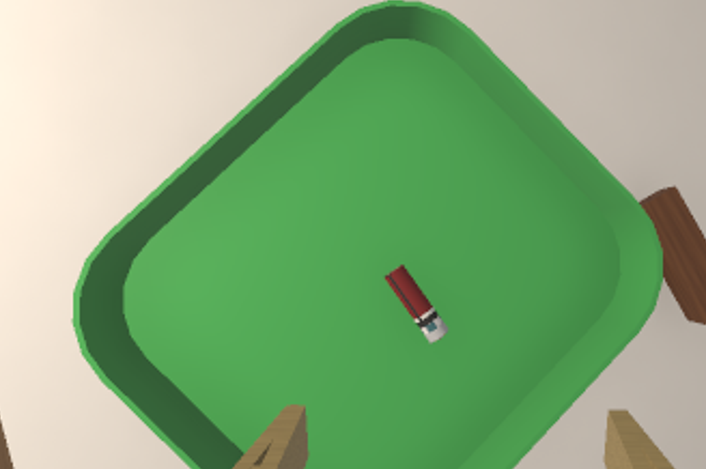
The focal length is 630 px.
- distance left right from fingers to the battery in inches? A rough figure will do.
= 1 to the left
- After going 7 inches forward, am I still short of the battery? Yes or no?
= Yes
- If you want to line up with the bin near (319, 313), is it a left or a right move?
= left
- Check the distance from my fingertips to the block. (Unit: inches) A rough figure will do. Number only.
= 12
